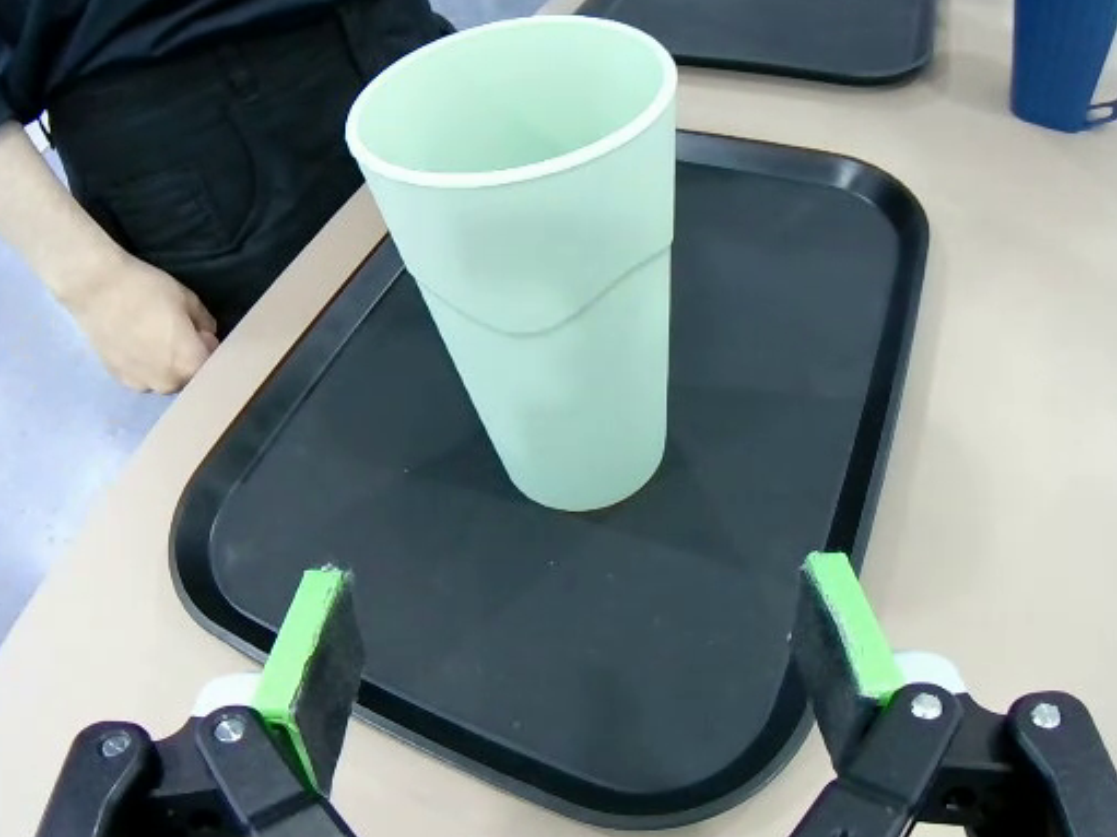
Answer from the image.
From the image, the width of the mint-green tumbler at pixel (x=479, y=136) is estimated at 7.3 cm.
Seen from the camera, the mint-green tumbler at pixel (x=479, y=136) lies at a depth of 23.4 cm.
